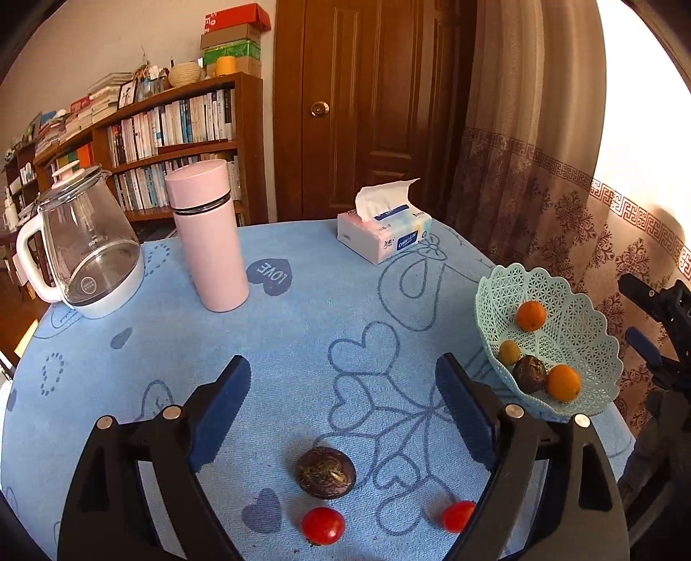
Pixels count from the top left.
Now determine: the round table at column 302, row 345 or the spot at column 529, row 222, which is farther from the camera? Answer in JSON.

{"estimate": "spot at column 529, row 222"}

Depth estimate for the spot at column 295, row 391, please. I need it in centimeters. Answer in JSON.

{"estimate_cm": 21.7}

How far does the camera sit from the spot at column 194, row 315 (centimeters)? Answer in JSON.

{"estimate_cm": 27.7}

depth check: the spot at column 524, row 388 vs the spot at column 554, row 352, which is farther
Answer in JSON.

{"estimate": "spot at column 554, row 352"}

camera to the spot at column 430, row 399 distance pls
I need it in centimeters. Answer in JSON.

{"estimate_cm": 21.4}

depth from camera for the spot at column 246, row 327
I need it in centimeters. Answer in JSON.

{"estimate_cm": 27.0}

Any idea how far the spot at column 524, row 388 is from the round table at column 302, row 345 (centimeters)? Answer in JSON.

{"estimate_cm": 23.1}

